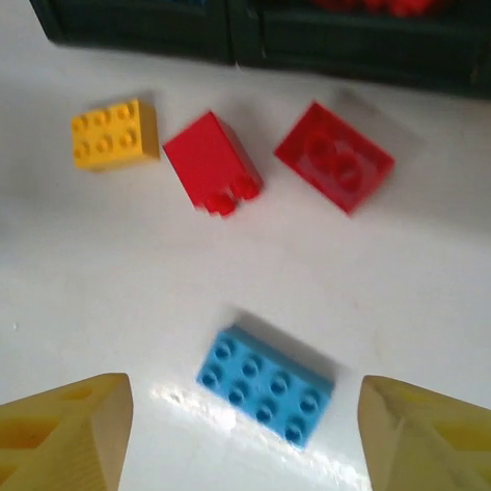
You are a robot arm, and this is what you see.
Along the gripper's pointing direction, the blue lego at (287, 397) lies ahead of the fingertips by eight centimetres.
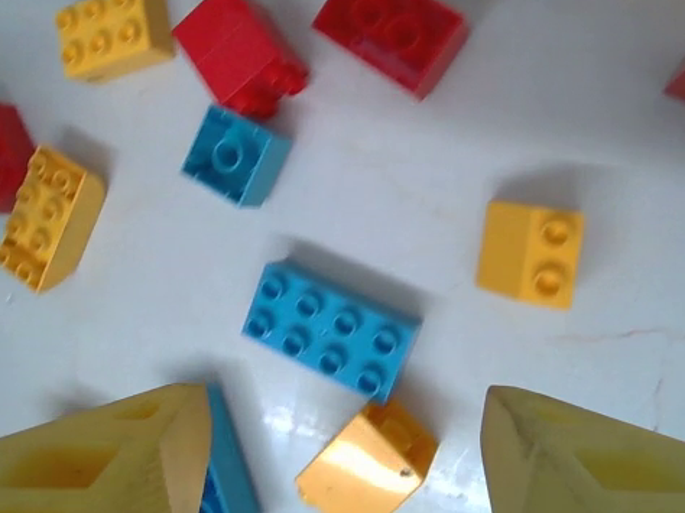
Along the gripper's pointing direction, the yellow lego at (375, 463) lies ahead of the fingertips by seven centimetres.
